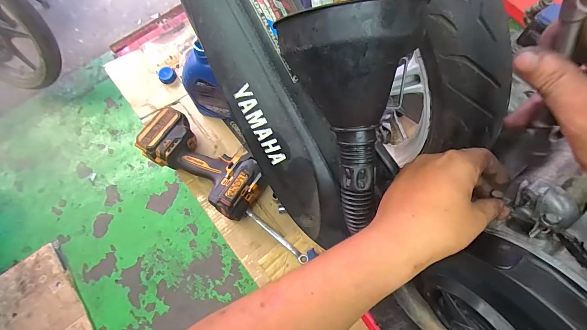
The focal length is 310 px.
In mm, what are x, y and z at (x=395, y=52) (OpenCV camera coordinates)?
(77, -85, 234)

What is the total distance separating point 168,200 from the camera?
1445 millimetres

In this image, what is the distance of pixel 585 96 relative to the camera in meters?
0.179

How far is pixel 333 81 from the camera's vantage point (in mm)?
247

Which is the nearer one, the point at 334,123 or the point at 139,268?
the point at 334,123

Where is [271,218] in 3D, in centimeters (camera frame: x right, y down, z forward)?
(-4.8, 11.8, 68.1)

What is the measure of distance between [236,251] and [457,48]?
551 mm

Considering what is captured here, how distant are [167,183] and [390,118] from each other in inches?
44.08

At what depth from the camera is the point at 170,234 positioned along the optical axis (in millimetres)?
1418

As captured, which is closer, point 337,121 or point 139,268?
point 337,121

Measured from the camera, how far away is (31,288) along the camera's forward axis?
139.8 cm

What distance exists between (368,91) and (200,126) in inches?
22.70

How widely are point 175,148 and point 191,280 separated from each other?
0.877 metres

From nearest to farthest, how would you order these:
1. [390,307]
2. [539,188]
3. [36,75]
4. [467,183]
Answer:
[467,183], [539,188], [390,307], [36,75]

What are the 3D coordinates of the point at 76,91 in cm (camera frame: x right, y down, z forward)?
(-128.2, -43.4, 182.8)

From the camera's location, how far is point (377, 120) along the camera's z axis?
284 mm

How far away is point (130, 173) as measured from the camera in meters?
1.532

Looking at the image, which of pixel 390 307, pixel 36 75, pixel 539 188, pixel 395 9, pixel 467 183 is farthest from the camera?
pixel 36 75

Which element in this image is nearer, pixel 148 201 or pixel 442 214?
pixel 442 214

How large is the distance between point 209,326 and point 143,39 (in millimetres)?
863

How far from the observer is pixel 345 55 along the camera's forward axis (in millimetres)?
227

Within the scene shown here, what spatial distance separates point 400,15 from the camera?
0.219 meters

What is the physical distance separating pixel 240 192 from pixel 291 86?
0.340m
